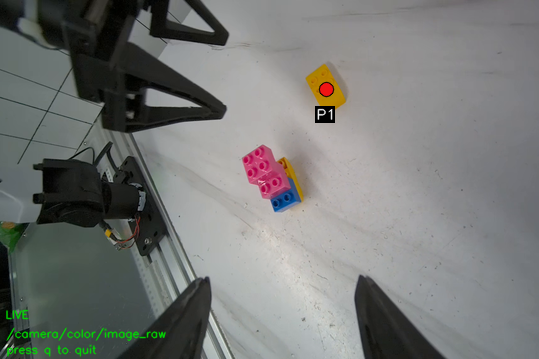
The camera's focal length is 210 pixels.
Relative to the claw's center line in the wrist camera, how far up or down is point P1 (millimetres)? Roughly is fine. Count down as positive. -50
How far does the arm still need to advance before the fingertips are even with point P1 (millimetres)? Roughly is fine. 237
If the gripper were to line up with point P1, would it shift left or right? right
